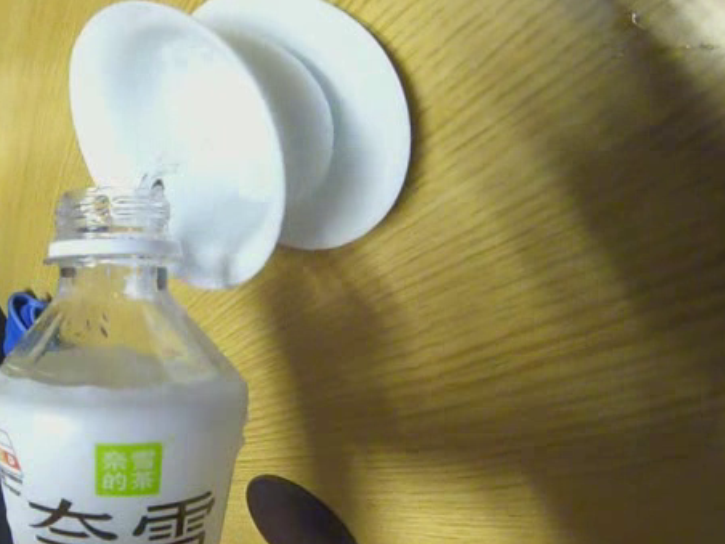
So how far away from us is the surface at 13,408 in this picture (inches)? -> 2.8 inches
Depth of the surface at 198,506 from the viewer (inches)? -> 3.5 inches
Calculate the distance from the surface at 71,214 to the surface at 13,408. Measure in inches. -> 1.8 inches
